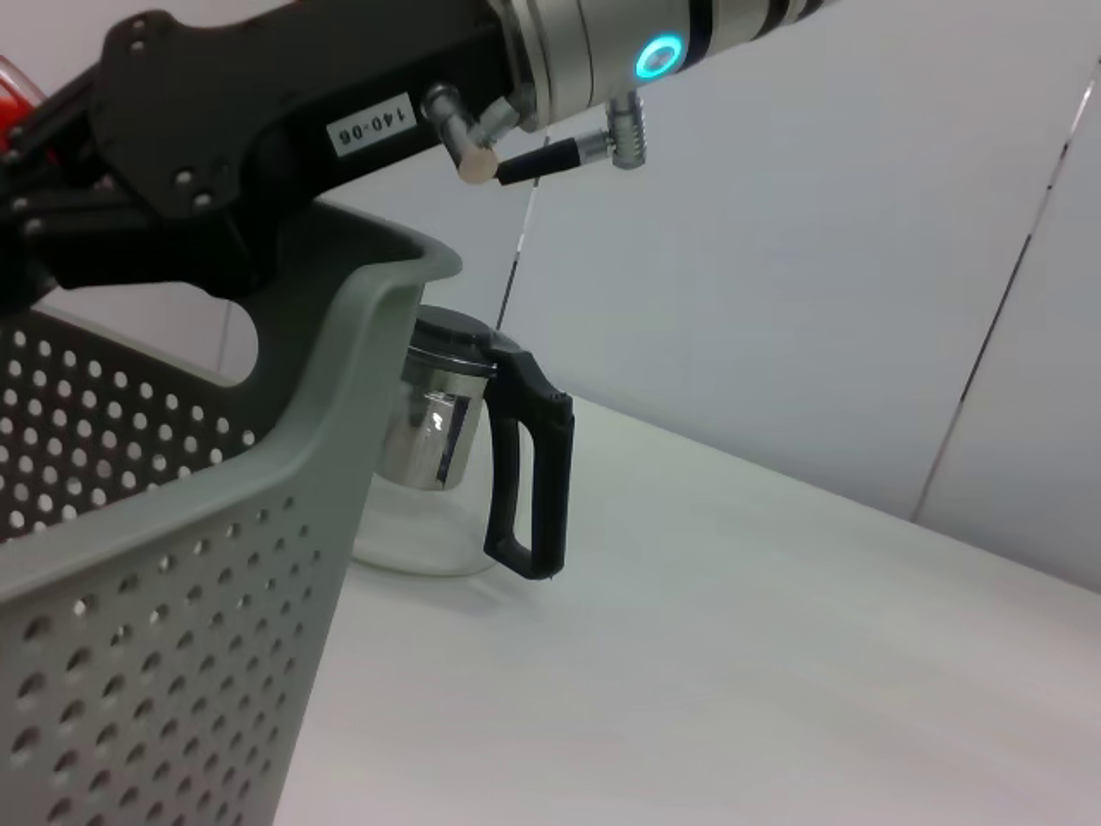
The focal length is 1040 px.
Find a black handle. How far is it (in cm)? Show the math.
Location: (522, 396)
Edges: (529, 355), (529, 579)
Span in pixels = 579 − 355 = 224 px
True span ≈ 10.8 cm
Depth = focal length × true span / span in pixels = 1040 × 10.8 / 224 = 50.1 cm
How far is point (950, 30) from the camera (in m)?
0.777
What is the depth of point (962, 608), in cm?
67.6
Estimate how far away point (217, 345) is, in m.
0.608
